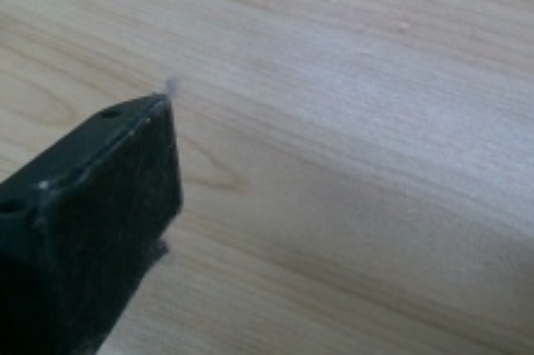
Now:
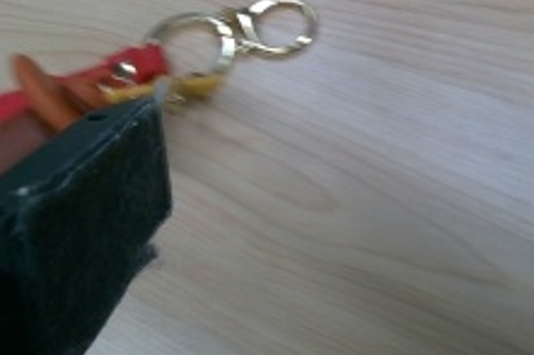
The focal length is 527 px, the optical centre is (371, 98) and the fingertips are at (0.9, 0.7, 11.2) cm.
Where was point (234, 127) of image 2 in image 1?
out of view
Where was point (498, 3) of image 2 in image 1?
out of view
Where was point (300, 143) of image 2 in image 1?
[48, 59]
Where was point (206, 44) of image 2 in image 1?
out of view
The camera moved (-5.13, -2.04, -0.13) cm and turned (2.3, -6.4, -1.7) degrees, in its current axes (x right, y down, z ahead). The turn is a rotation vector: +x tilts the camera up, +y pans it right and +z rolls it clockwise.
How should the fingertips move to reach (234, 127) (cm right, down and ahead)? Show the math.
Match in image 1: out of view, so can't triangulate
Depth by eye ≈ 15.9 cm
Right of the camera = (x − centre x) × depth ÷ focal length = (234 − 371) × 15.9 ÷ 527 = -4.1 cm
Down from the camera = (y − centre y) × depth ÷ focal length = (127 − 98) × 15.9 ÷ 527 = 0.9 cm
From the fingertips = (right, down, depth) − fingertips = (-4.1, 0.9, 15.9) − (0.9, 0.7, 11.2) = (-5.0, 0.2, 4.7) cm
Would the fingertips close on that exact spot? no
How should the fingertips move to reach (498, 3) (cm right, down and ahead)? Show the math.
Match in image 1: out of view, so can't triangulate
Depth by eye ≈ 17.2 cm
Right of the camera = (x − centre x) × depth ÷ focal length = (498 − 371) × 17.2 ÷ 527 = 4.1 cm
Down from the camera = (y − centre y) × depth ÷ focal length = (3 − 98) × 17.2 ÷ 527 = -3.1 cm
From the fingertips = (right, down, depth) − fingertips = (4.1, -3.1, 17.2) − (0.9, 0.7, 11.2) = (3.2, -3.8, 6.0) cm
Would the fingertips close on that exact spot? no
